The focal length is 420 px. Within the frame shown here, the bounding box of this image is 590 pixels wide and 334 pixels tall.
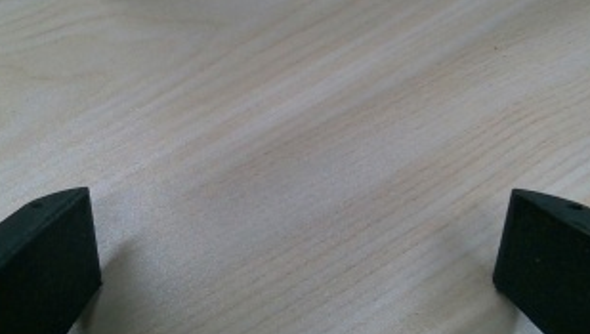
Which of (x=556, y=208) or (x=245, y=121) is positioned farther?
(x=245, y=121)

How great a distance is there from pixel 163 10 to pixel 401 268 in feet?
0.475

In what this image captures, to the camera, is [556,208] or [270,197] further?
[270,197]

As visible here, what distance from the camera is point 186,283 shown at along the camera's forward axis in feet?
0.405

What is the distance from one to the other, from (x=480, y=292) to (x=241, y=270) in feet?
0.240

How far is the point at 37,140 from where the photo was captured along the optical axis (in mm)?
144

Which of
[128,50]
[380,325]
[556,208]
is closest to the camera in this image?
[556,208]

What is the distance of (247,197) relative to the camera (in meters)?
0.139

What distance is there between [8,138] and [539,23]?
0.223m

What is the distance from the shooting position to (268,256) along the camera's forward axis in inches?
5.11

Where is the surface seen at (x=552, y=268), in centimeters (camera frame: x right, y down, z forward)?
(5.1, 2.0, 8.6)

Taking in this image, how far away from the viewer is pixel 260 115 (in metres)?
0.157

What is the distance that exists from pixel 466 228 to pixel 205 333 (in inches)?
3.54

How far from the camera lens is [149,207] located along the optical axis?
0.135 metres

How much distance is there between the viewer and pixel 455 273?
0.132 m

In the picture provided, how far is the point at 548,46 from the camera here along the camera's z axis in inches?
7.31

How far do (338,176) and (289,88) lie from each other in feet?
0.138

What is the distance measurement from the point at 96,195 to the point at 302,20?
11.2cm

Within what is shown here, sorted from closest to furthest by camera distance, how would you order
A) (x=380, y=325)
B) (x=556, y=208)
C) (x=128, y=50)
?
(x=556, y=208), (x=380, y=325), (x=128, y=50)

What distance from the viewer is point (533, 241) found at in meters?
0.091

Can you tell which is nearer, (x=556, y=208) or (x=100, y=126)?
(x=556, y=208)

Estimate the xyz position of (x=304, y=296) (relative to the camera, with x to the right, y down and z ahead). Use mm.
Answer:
(3, 39, 125)

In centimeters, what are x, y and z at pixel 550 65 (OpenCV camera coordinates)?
(10.4, -4.1, 18.0)
